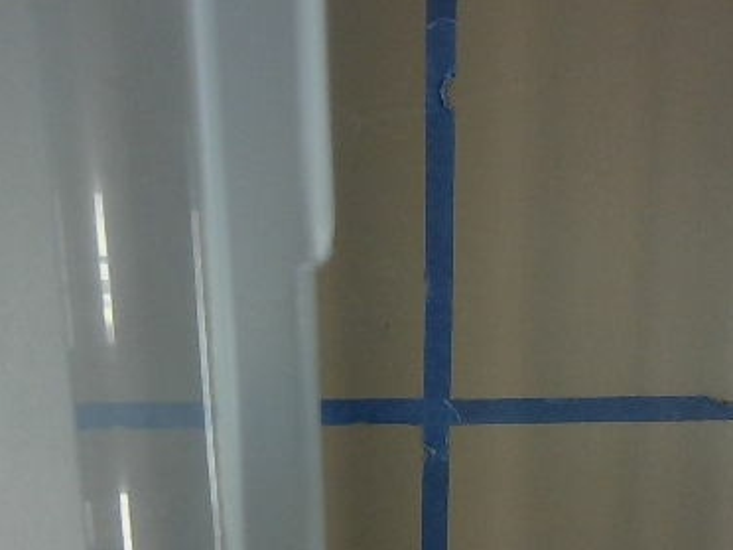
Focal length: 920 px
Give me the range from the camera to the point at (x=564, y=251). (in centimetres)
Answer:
32.1 cm.
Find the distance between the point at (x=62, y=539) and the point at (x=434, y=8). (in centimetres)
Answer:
22.9 cm.
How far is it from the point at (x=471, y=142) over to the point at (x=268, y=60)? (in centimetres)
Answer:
7.2 cm.
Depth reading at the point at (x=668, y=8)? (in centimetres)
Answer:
30.6 cm.
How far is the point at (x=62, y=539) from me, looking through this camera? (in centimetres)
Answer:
33.8 cm.
